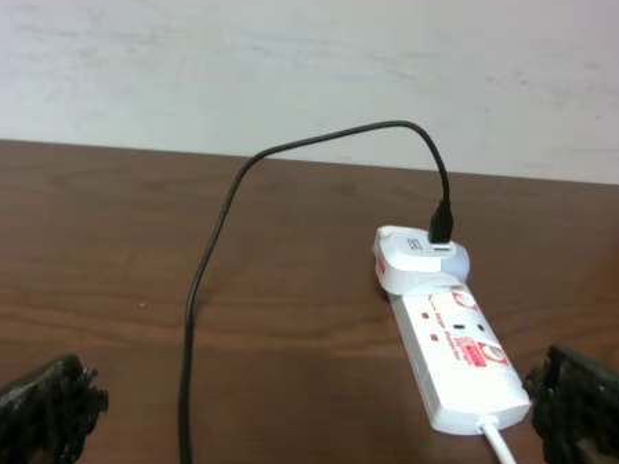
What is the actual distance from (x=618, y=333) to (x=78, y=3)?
0.646 metres

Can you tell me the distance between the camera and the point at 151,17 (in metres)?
0.520

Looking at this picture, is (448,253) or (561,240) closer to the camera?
(448,253)

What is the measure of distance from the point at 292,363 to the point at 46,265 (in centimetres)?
23.1

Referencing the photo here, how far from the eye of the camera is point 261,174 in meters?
0.572

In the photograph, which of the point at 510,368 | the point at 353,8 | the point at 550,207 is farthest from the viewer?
the point at 550,207

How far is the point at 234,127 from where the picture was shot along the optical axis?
1.962 ft

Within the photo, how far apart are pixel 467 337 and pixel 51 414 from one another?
0.290m

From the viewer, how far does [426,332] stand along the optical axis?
1.051ft

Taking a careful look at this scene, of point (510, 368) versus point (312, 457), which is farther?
point (510, 368)

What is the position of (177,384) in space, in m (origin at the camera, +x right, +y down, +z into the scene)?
(-0.086, 0.099, 0.290)

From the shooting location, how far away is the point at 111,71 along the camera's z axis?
0.549 m

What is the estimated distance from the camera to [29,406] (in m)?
0.073

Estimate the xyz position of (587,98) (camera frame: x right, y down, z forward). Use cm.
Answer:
(37.8, -18.1, 60.7)

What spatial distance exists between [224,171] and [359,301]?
0.913 ft

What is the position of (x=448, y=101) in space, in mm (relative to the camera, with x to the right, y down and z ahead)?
(185, -174, 597)

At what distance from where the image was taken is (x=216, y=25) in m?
0.529

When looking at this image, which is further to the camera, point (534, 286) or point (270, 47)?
point (270, 47)

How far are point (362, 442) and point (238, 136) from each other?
442 mm

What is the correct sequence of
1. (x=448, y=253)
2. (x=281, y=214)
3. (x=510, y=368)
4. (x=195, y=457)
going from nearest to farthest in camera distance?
1. (x=195, y=457)
2. (x=510, y=368)
3. (x=448, y=253)
4. (x=281, y=214)

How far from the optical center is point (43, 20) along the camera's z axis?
1.683ft

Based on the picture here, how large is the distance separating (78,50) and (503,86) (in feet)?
1.770

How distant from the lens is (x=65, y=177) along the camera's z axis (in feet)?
1.686
